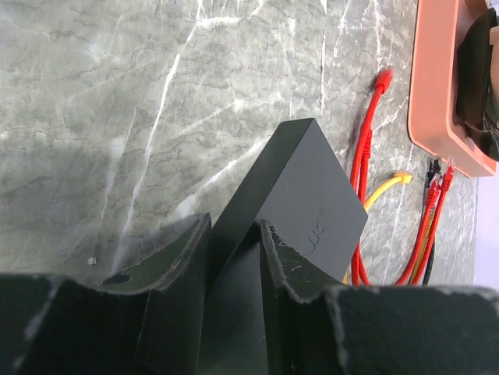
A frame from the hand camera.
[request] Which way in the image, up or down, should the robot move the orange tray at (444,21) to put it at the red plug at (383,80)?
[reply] down
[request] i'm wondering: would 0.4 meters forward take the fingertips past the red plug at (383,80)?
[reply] Yes
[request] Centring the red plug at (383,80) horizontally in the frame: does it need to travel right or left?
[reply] left
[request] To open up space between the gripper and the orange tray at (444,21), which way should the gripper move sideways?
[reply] left
